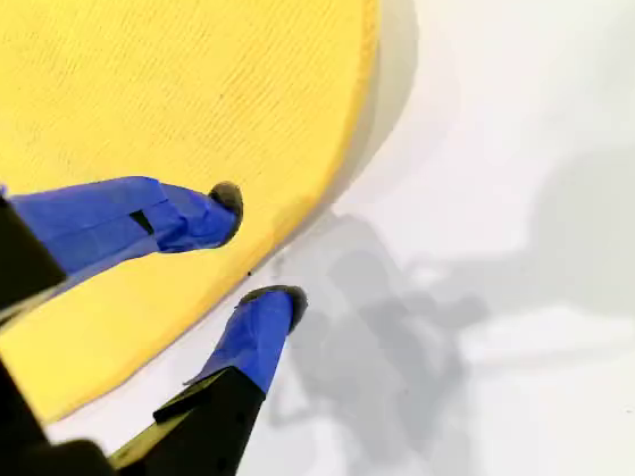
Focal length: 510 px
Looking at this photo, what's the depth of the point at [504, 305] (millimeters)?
160 mm

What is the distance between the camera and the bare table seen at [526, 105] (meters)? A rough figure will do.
0.15 m

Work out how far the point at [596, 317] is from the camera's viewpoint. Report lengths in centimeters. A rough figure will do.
15 cm

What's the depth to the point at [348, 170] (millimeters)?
175 mm

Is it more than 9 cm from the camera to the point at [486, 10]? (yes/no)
yes

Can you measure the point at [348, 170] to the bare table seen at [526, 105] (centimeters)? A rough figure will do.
6 cm

